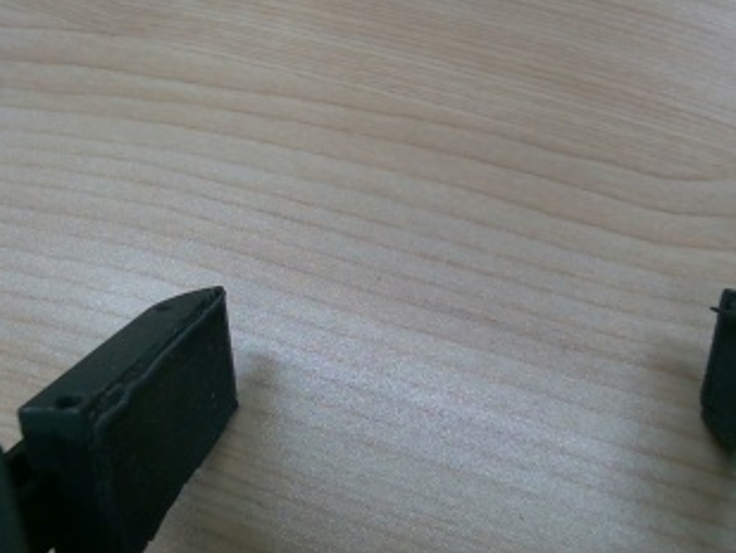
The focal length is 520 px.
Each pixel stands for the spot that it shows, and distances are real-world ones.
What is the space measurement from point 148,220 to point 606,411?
106 millimetres

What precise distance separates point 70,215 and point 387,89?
0.266ft

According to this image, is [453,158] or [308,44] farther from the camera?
[308,44]

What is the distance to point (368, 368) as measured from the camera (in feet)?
0.335

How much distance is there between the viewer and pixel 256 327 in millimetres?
109

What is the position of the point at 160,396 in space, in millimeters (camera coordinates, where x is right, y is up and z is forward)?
(-26, -15, 68)

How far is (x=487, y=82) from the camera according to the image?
132mm

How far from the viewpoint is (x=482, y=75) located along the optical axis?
134 mm

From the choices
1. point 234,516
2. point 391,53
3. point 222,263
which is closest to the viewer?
point 234,516

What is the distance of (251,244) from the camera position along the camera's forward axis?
11.7 cm

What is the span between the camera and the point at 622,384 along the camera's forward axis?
95mm

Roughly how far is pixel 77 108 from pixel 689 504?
165mm

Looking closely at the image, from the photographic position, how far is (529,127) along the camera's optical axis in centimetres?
12.4

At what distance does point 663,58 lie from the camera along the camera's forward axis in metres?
0.131

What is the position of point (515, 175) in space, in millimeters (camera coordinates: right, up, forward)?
(35, 24, 119)

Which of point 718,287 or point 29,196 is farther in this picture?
point 29,196

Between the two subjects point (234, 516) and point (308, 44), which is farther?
point (308, 44)

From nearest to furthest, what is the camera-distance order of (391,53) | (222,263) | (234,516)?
(234,516) → (222,263) → (391,53)

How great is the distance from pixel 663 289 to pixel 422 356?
0.172 feet

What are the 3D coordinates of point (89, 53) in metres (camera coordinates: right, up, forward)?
(-0.076, 0.061, 0.150)

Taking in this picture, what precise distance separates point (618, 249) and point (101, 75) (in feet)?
0.457

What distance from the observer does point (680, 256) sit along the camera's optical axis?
10.5cm

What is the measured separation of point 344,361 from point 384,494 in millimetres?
26
